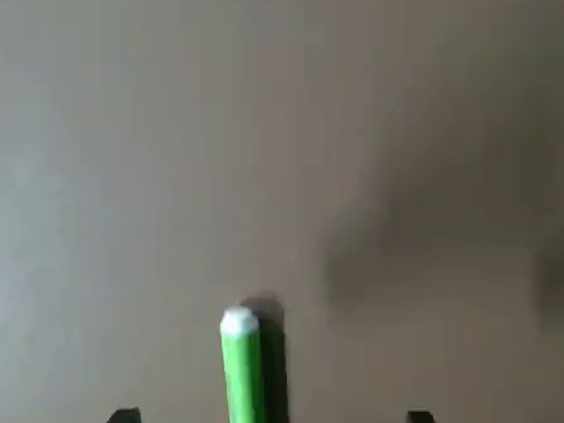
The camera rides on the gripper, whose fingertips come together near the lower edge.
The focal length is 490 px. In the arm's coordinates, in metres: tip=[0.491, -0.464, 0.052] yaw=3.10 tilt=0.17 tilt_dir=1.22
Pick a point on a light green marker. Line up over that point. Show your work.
Light green marker: pixel (241, 417)
Spot straight below the gripper: (289, 347)
Offset right in the image: about -0.020 m
Offset up in the image: about -0.027 m
Image right, in the arm's axes = (cos(yaw), sin(yaw)) = (cos(3.10), sin(3.10)) = (-0.999, 0.042)
Image up, in the arm's axes = (-sin(yaw), cos(yaw)) = (-0.042, -0.999)
Move = offset right * image right + offset up * image up = -0.020 * (-0.999, 0.042) + (-0.027) * (-0.042, -0.999) = (0.021, 0.026) m
Goal = tip + move = (0.491, -0.464) + (0.021, 0.026) = (0.512, -0.438) m
Distance to move = sqrt(0.021^2 + 0.026^2) = 0.033 m
Already lined up (within 0.02 m)? 0.033 >= 0.02, so no
